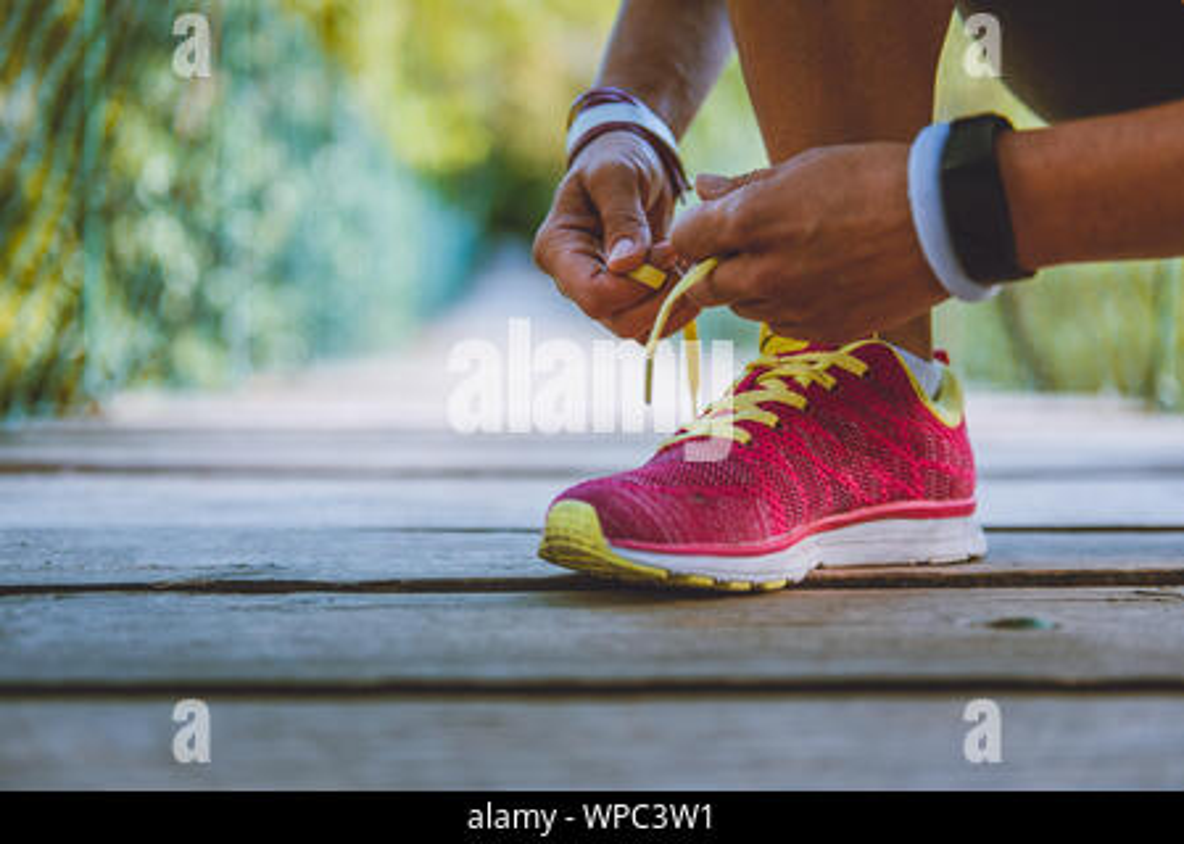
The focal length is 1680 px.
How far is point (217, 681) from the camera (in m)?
0.781
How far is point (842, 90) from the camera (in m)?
1.055
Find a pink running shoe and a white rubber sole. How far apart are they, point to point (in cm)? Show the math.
Pink running shoe: pixel (787, 478), depth ≈ 99.6 cm
White rubber sole: pixel (755, 571), depth ≈ 96.2 cm
Gap across the image ≈ 5.6 cm
Depth gap = 99.6 − 96.2 = 3.4 cm
Distance = √(gap across the image² + depth gap²) = √(5.6² + 3.4²) = 6.6 cm
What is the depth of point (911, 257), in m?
0.845
